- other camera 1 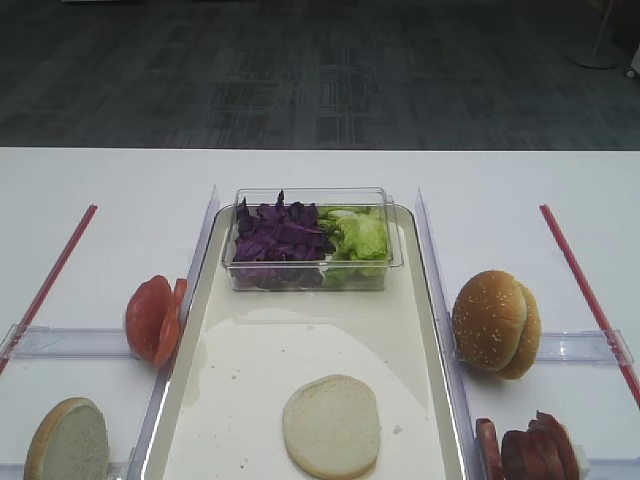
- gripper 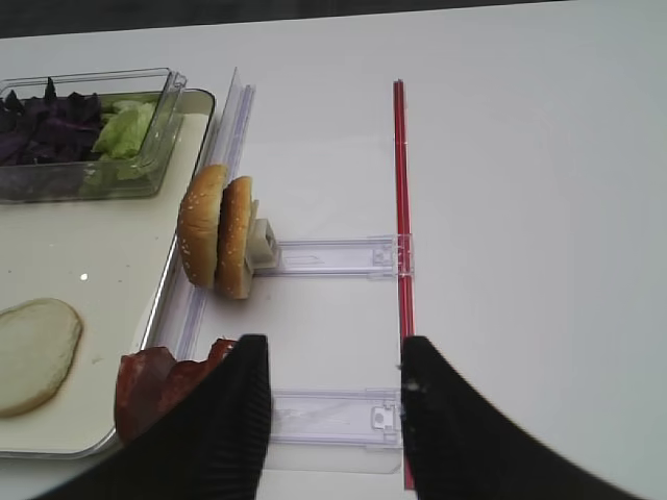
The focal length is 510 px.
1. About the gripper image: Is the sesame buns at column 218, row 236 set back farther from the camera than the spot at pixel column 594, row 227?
No.
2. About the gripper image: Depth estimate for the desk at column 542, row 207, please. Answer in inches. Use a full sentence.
The camera is separated from the desk at column 542, row 207 by 16.6 in.
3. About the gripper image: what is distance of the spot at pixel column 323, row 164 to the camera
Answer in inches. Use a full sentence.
The distance between the lens and the spot at pixel column 323, row 164 is 18.7 in.
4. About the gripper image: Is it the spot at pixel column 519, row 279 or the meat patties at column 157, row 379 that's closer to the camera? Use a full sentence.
Between the spot at pixel column 519, row 279 and the meat patties at column 157, row 379, the one that comes first in depth is the meat patties at column 157, row 379.
